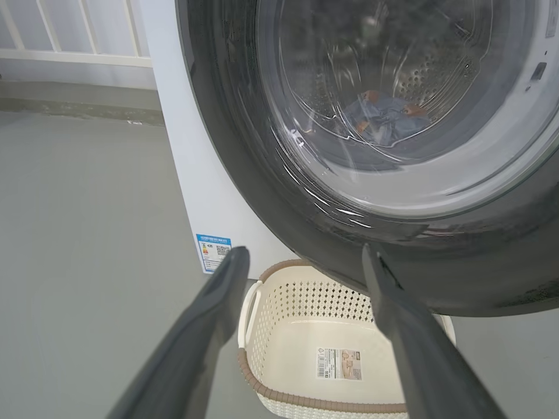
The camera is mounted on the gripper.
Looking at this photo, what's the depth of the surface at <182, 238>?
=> From where the picture was taken, the surface at <182, 238> is about 26.5 in away.
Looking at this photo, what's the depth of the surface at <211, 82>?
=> From where the picture was taken, the surface at <211, 82> is about 12.4 in away.
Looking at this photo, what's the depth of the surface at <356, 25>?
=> From where the picture was taken, the surface at <356, 25> is about 12.0 in away.
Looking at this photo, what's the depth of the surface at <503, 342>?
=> From where the picture was taken, the surface at <503, 342> is about 18.1 in away.
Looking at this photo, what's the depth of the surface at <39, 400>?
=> From where the picture was taken, the surface at <39, 400> is about 17.2 in away.
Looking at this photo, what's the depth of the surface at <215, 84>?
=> From where the picture was taken, the surface at <215, 84> is about 12.4 in away.
